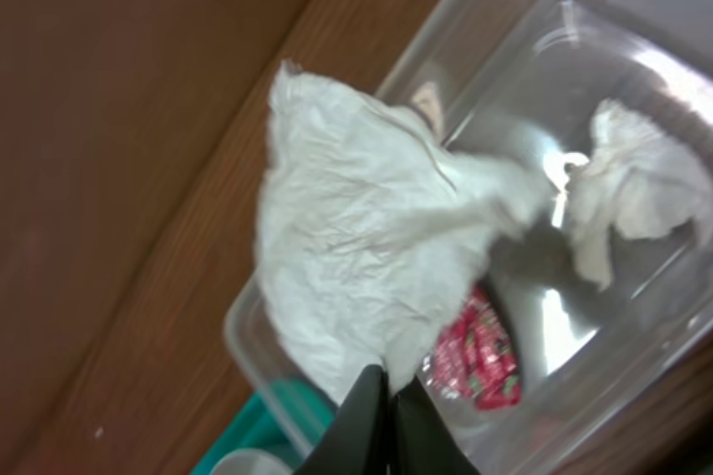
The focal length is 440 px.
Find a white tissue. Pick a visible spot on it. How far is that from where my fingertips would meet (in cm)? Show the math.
Where the fingertips would meet: pixel (385, 390), depth ≈ 9.5 cm
White tissue: pixel (644, 186), depth ≈ 24.2 cm
Forward = object depth - fingertip depth = 24.2 - 9.5 = 14.7 cm
Right of the fingertips ≈ 14.2 cm
Down from the fingertips ≈ -5.8 cm
Total distance = √(forward² + right² + down²) = √(14.7² + 14.2² + (-5.8)²) = 21.2 cm
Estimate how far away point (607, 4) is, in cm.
27.1
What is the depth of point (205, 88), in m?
0.388
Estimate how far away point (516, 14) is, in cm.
29.5
